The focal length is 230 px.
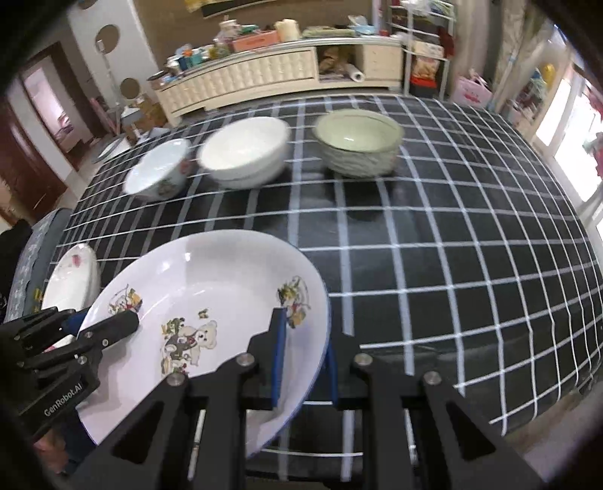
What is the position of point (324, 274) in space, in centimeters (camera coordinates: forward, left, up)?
(21.0, -2.0, -1.7)

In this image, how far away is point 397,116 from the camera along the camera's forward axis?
0.332m

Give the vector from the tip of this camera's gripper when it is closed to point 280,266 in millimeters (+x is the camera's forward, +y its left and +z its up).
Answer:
(13, 15, 30)

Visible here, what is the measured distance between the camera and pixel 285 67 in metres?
1.118

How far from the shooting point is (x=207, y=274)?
160 millimetres

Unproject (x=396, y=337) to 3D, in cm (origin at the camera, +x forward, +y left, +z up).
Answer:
(17.3, -7.9, -6.8)

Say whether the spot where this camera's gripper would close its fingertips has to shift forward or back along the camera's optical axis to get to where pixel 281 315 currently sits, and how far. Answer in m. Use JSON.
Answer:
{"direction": "back", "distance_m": 0.021}

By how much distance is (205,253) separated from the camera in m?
0.161

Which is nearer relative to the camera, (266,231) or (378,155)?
(378,155)

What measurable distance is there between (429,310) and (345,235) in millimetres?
110

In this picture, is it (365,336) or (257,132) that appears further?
(257,132)

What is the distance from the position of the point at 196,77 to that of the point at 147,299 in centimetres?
165.8

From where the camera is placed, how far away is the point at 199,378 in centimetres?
6.8

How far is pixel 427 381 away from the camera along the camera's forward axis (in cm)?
6.2

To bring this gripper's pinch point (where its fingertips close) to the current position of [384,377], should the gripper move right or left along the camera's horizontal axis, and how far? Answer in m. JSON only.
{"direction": "right", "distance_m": 0.027}

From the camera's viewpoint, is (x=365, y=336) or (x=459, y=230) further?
(x=459, y=230)

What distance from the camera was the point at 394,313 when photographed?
0.601 ft

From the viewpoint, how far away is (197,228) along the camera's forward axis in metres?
0.259

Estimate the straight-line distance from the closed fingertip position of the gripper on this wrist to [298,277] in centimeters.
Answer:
2.4

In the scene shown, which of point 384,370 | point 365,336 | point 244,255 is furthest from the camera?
point 365,336

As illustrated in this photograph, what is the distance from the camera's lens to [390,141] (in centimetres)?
24.1

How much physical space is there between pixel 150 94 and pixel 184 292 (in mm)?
2237

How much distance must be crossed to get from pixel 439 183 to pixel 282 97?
1.476 m

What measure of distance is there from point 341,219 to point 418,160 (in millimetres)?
155

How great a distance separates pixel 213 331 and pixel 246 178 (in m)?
0.165

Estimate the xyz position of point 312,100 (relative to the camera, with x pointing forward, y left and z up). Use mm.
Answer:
(387, -20, 312)

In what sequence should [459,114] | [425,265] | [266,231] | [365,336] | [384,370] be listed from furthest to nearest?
[459,114] > [266,231] > [425,265] > [365,336] > [384,370]
